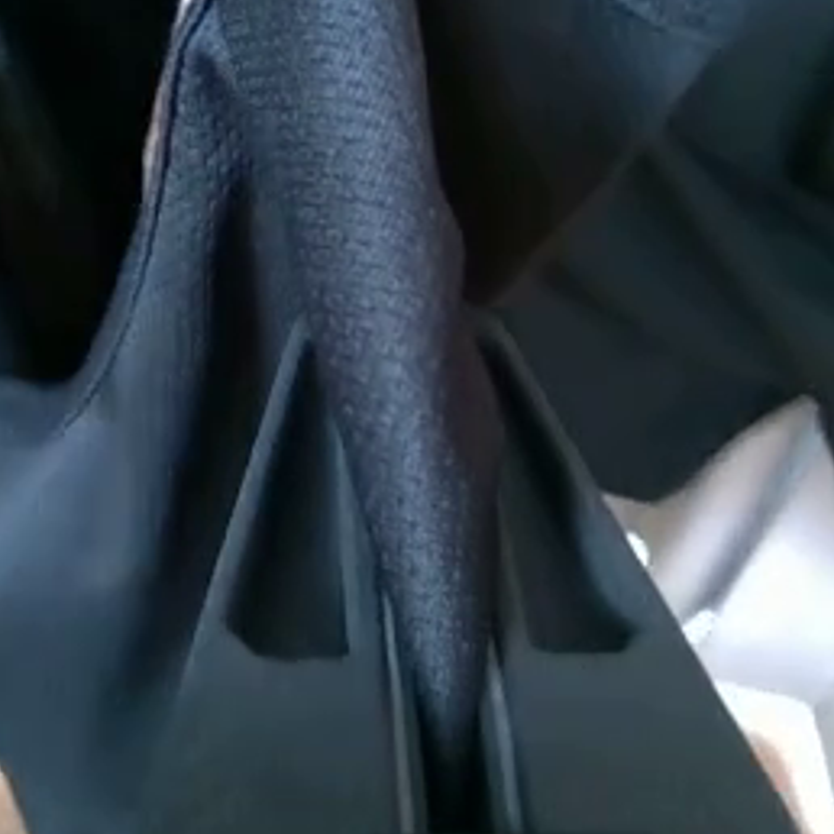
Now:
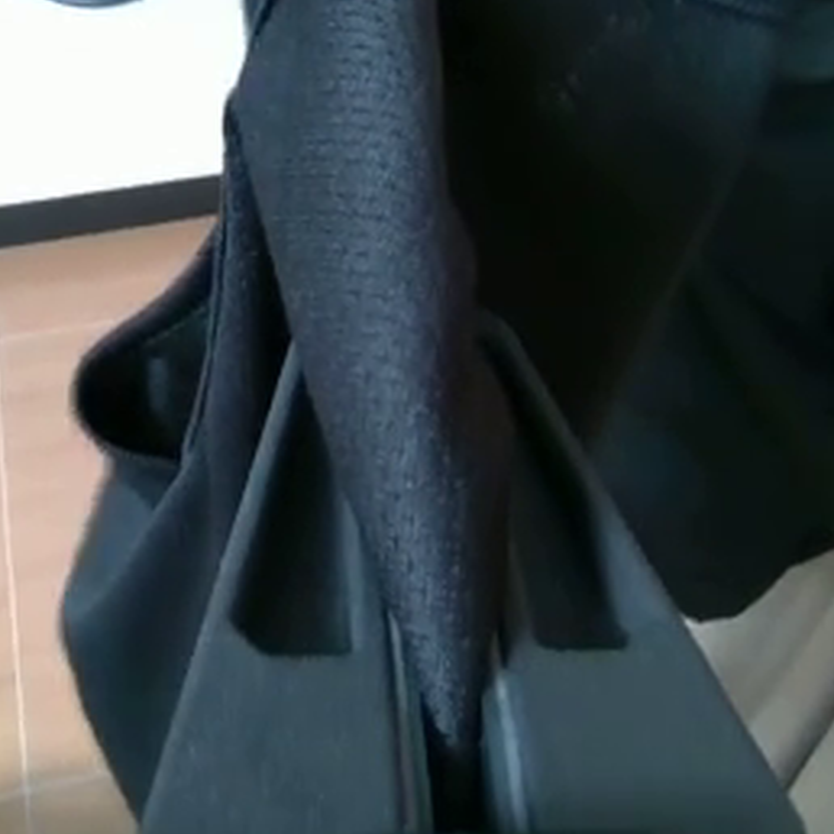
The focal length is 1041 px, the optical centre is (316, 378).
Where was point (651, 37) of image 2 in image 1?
moved
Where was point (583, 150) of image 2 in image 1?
moved
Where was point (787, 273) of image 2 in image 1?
[752, 127]
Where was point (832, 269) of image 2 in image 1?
[807, 117]
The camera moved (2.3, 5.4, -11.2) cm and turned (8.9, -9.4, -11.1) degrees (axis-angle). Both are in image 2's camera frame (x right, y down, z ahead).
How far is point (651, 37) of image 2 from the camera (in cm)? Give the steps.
Match in image 1: it moved, so can't triangulate
Estimated depth: about 12.8 cm
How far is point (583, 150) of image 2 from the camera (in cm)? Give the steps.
Match in image 1: it moved, so can't triangulate
Estimated depth: about 14.0 cm
